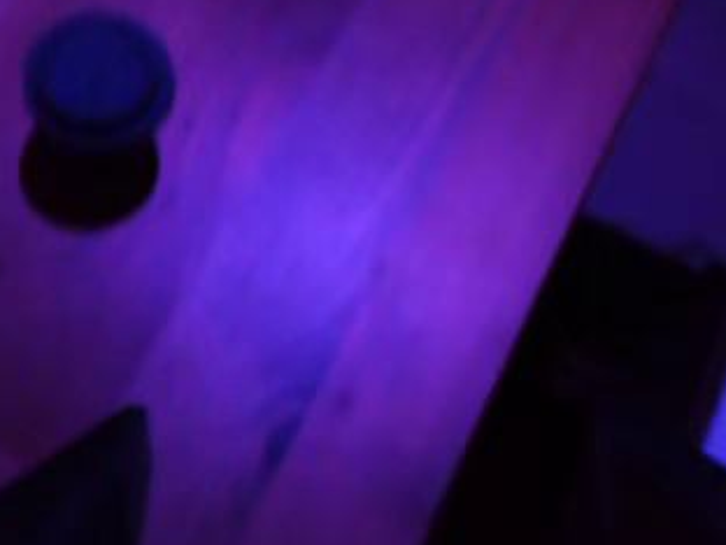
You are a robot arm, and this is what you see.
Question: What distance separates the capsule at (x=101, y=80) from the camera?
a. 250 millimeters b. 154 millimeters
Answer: a

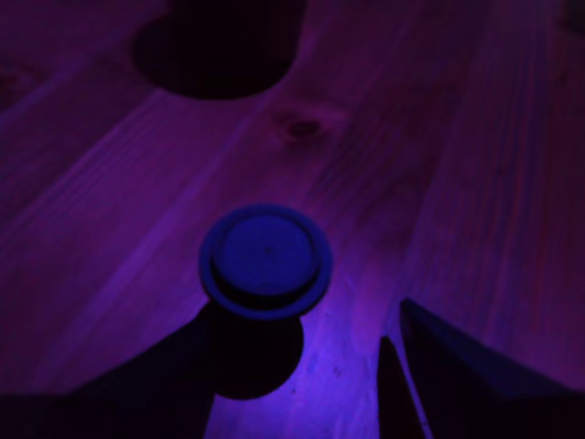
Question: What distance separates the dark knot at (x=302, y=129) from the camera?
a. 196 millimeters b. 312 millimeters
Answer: a

